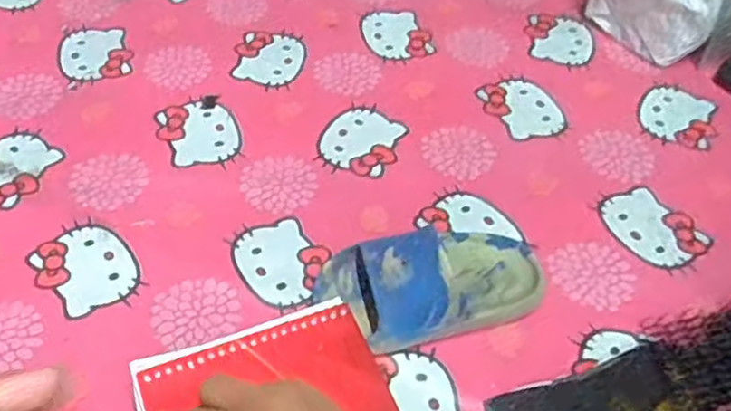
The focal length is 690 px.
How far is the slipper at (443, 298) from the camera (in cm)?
51.6
